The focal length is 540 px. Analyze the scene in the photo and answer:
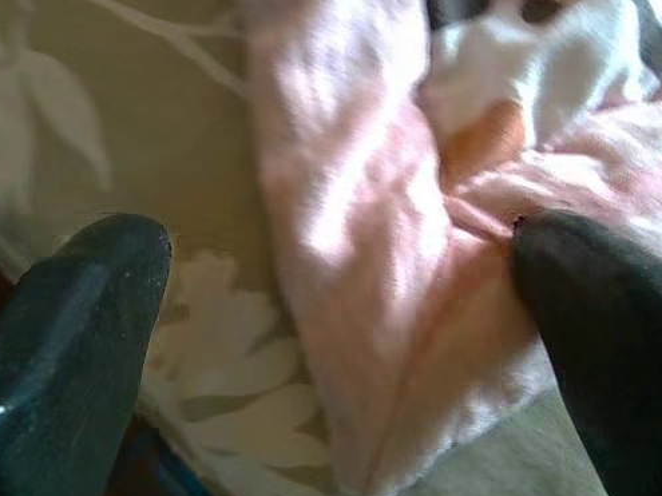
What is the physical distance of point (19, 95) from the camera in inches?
5.11

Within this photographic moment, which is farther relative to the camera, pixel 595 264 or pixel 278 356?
pixel 278 356

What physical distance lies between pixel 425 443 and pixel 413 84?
68 mm

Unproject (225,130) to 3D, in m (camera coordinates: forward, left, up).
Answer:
(0.115, 0.023, 0.025)

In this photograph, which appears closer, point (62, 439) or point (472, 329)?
point (62, 439)

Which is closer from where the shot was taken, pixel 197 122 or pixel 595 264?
pixel 595 264

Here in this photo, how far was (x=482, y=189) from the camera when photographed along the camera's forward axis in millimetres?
106

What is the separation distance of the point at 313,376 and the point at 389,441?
0.02 m

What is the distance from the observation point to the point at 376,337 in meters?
0.10

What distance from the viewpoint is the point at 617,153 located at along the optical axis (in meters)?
0.11

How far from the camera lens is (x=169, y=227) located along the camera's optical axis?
119 mm

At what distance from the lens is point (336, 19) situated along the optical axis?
99 millimetres

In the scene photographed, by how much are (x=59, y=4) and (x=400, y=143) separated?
0.09 metres

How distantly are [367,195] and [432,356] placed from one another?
0.03 metres

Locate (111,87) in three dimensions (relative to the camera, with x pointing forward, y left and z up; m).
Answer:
(0.123, 0.051, 0.037)

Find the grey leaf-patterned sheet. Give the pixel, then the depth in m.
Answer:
(64, 90), 0.126 m

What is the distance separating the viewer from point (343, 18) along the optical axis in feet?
0.33

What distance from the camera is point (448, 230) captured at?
0.10 meters
